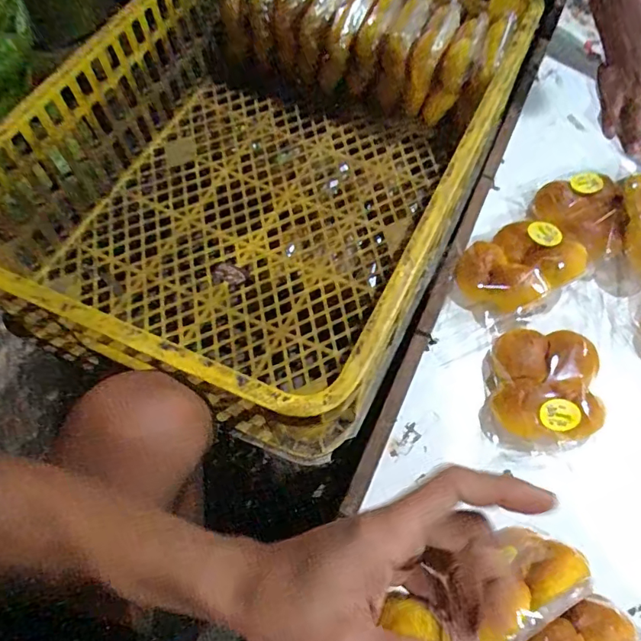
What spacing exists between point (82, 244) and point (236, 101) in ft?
1.000

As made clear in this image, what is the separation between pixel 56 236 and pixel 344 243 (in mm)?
351

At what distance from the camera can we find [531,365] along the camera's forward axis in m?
0.506

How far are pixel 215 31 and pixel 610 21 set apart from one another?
0.593 meters

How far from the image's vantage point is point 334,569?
201 millimetres

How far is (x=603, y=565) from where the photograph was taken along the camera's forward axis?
0.424 m

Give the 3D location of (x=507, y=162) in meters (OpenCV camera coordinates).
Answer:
(0.250, -0.204, 0.680)

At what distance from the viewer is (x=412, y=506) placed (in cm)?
20.7

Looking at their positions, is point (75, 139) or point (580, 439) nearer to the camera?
point (580, 439)

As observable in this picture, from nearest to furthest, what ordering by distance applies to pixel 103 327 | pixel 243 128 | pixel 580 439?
pixel 103 327 < pixel 580 439 < pixel 243 128

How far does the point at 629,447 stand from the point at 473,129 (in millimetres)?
365

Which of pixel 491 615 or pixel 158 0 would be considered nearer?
pixel 491 615

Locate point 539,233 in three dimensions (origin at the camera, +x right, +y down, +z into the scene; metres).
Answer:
(0.249, -0.095, 0.565)

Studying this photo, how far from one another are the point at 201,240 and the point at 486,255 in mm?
347

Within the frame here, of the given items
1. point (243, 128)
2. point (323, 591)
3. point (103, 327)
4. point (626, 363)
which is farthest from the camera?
point (243, 128)

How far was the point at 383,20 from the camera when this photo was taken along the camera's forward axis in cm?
67.1

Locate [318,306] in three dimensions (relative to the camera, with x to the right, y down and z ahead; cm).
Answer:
(0.0, -1.3, 59.5)

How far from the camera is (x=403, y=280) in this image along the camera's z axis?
0.436 m

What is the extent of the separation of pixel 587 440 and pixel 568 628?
20.7 cm

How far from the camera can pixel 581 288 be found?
0.579 metres

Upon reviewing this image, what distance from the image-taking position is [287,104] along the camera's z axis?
765 mm

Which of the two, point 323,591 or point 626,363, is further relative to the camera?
point 626,363

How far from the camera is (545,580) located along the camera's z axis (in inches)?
13.12
